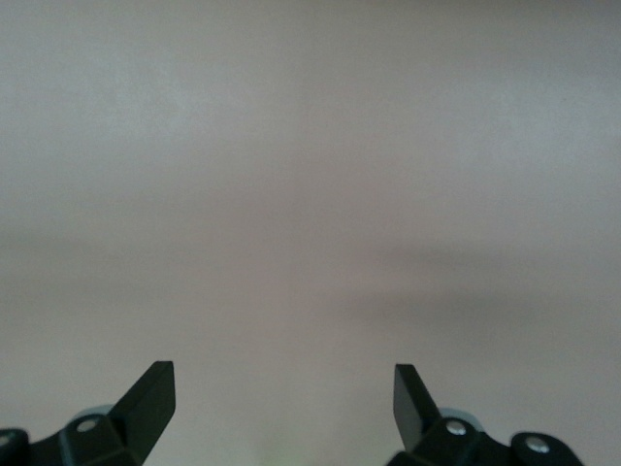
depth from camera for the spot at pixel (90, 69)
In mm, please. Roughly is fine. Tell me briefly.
Estimated at 523 mm.
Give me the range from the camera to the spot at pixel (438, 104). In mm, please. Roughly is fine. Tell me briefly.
I'd estimate 541 mm.
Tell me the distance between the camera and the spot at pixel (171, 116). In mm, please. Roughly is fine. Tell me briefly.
About 538 mm.
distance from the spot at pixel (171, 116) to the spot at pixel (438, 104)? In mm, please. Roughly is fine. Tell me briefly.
About 386 mm.
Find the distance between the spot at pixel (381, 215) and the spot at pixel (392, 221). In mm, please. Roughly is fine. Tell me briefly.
Somewhere around 20 mm.
